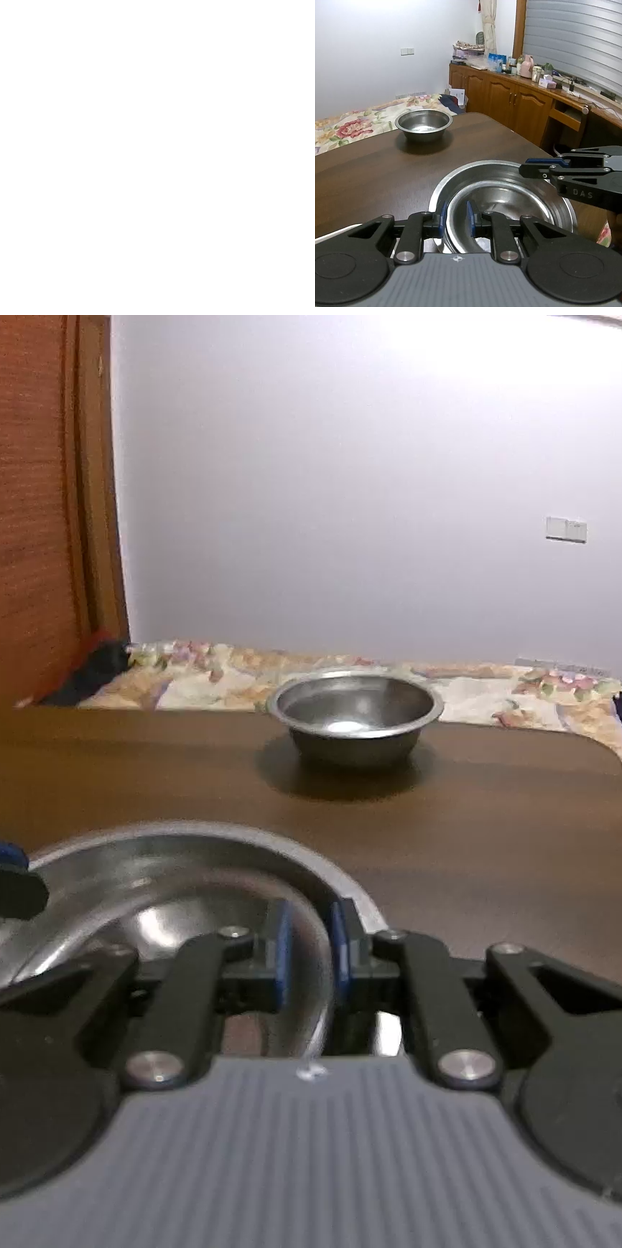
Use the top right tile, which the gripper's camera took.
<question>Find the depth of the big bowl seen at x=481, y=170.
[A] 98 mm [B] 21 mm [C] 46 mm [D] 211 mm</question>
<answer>[D] 211 mm</answer>
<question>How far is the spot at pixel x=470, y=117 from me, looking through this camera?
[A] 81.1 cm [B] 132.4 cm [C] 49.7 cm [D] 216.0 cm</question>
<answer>[C] 49.7 cm</answer>
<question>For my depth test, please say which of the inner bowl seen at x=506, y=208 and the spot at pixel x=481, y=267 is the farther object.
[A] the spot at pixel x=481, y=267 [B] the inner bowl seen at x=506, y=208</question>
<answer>[B] the inner bowl seen at x=506, y=208</answer>
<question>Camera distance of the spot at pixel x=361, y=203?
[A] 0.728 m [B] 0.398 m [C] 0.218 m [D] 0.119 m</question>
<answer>[C] 0.218 m</answer>
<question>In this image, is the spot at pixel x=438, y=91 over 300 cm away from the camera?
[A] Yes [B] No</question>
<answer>[B] No</answer>
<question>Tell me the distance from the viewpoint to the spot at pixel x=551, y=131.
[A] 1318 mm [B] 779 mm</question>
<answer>[A] 1318 mm</answer>
